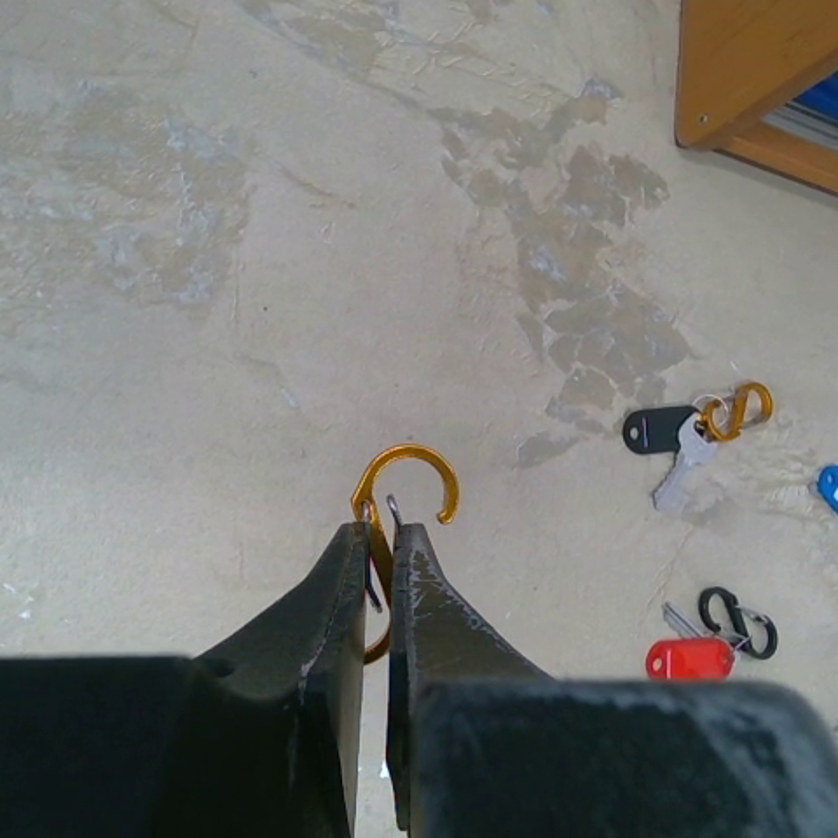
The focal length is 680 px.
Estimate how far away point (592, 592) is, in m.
0.32
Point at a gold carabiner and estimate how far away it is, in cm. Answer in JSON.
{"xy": [737, 414], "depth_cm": 35.0}
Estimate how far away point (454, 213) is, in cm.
31.1
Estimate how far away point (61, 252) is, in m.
0.25
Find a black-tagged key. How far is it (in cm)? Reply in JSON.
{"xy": [648, 428], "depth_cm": 33.2}
